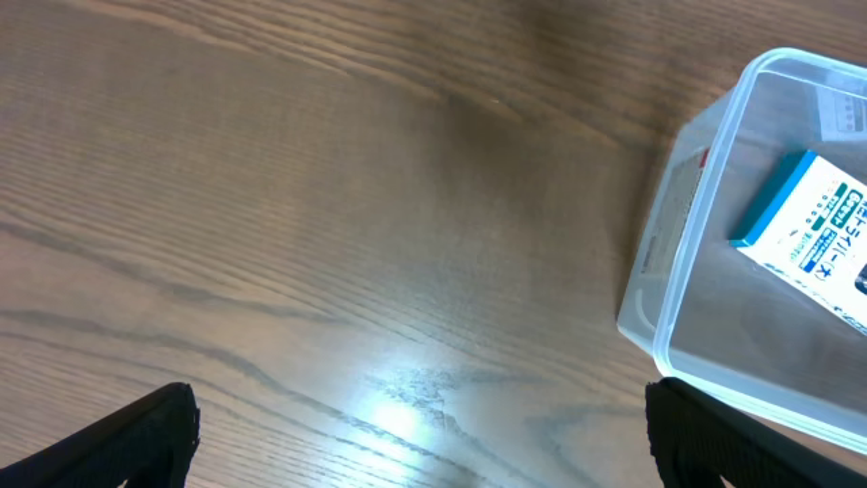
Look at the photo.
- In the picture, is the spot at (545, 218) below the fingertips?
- no
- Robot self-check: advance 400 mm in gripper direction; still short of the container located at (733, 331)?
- no
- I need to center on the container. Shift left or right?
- right
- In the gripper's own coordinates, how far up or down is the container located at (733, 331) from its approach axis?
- down 123 mm
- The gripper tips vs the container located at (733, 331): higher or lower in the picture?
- lower
